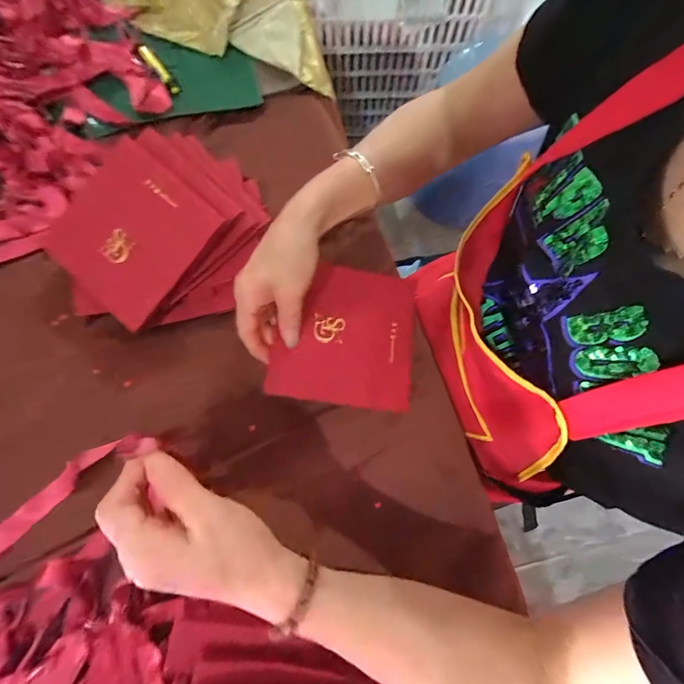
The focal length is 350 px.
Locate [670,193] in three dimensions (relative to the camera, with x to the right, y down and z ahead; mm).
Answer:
(165, -74, 177)

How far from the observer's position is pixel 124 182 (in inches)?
13.45

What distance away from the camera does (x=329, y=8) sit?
714 mm

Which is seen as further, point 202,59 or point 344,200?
point 202,59

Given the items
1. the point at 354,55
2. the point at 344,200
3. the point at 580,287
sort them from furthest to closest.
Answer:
the point at 354,55
the point at 344,200
the point at 580,287

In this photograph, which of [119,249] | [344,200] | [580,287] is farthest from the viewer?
[119,249]

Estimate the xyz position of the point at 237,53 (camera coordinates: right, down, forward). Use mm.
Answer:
(-127, -349, 428)

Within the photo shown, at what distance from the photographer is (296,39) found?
441 millimetres

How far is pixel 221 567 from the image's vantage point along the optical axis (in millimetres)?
195

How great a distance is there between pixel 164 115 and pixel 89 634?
0.513 metres

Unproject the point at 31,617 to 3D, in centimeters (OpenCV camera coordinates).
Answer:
(-26.0, 23.0, 29.5)

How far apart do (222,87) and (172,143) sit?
128 mm

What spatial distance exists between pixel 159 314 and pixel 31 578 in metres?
0.259

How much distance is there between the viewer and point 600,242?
20.4 centimetres

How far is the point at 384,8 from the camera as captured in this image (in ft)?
2.358

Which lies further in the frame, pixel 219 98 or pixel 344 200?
pixel 219 98

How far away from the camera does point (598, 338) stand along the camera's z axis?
214mm

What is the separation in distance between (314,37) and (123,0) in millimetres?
242

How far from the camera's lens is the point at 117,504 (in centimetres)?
19.8

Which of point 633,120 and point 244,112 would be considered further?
point 244,112

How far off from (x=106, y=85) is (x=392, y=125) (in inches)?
14.45

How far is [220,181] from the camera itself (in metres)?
0.361

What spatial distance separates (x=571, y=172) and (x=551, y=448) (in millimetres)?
181
